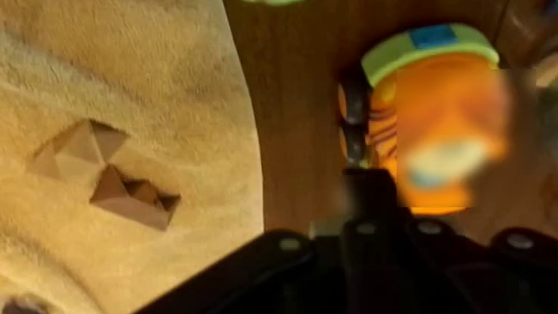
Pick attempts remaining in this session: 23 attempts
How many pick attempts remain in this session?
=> There are 23 pick attempts remaining in this session.
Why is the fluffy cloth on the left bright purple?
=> It is not purple; it is yellowish-tan.
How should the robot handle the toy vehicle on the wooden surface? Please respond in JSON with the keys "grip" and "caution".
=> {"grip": "Hold the body gently from both sides", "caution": "It may roll on its wheels, so steady it before lifting"}
Estimate the camera's range to the orange wheeled toy seen at [432, 112]. [millimeters] Reply in plain English.
=> Close to 285 mm.
whats closer to the camera the surface at [462, 86] or the surface at [55, 188]
Reply in plain English.
=> That would be the surface at [462, 86].
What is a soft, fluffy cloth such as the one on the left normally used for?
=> A soft cloth of this kind is normally used for drying or wiping things.
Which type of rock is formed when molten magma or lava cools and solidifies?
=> Igneous rock is formed when molten magma or lava cools and solidifies.
does the surface at [326, 115] sit further than 680 mm away from the lens
=> no
